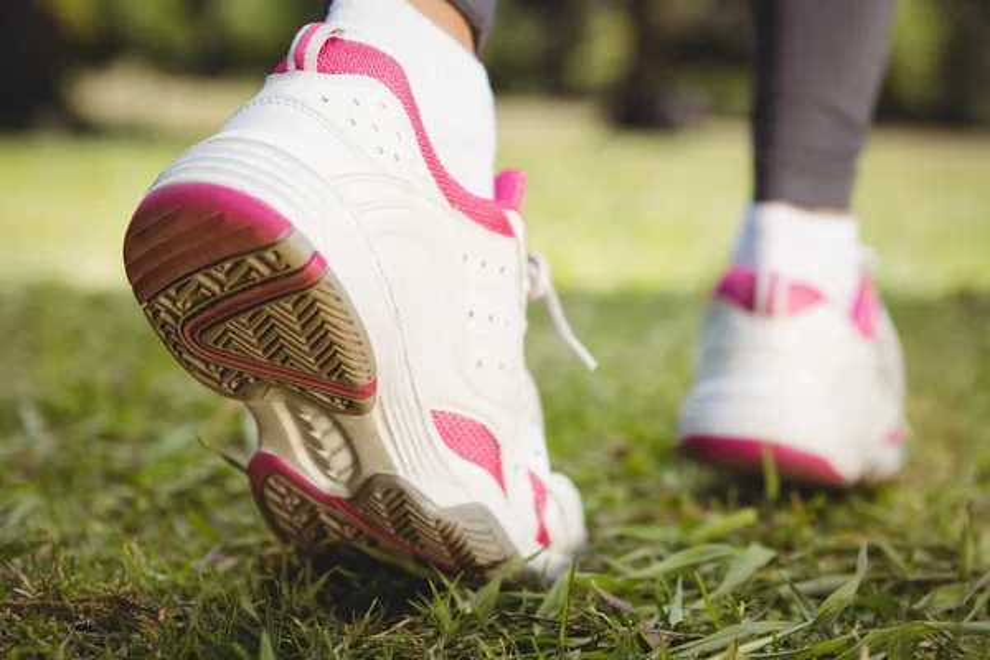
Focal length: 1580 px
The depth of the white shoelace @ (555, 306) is 65.2 centimetres.
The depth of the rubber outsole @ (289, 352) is 51.2 centimetres.
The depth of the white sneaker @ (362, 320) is 51.2 centimetres.
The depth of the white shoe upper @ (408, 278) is 54.4 centimetres.
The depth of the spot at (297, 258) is 49.1 centimetres.
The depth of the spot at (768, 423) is 70.9 centimetres.
